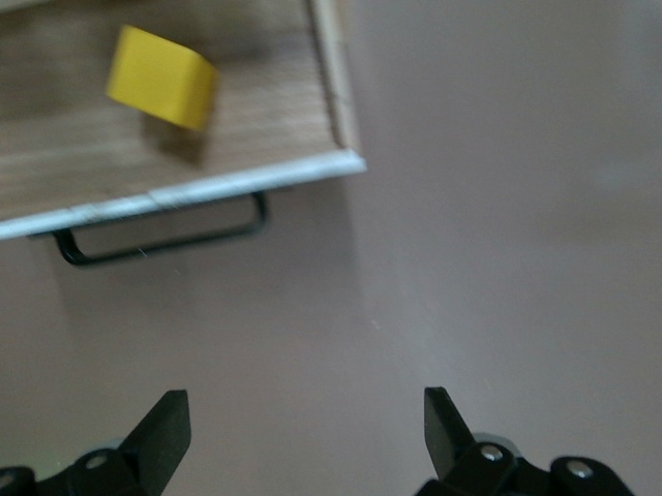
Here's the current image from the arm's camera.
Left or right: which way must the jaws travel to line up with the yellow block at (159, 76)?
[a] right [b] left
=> [b] left
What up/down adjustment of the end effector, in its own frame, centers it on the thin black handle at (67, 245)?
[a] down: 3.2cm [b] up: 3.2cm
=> [b] up: 3.2cm
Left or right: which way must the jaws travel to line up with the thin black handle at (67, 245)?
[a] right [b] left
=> [b] left
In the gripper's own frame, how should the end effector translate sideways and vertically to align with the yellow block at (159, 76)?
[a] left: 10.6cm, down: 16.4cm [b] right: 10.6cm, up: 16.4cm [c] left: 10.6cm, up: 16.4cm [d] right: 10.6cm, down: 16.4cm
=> [c] left: 10.6cm, up: 16.4cm
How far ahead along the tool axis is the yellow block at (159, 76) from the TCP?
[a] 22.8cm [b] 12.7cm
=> [b] 12.7cm
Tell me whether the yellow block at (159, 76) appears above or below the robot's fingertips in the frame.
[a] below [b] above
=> [b] above
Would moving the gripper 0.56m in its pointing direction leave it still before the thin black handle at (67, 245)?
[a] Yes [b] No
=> [b] No
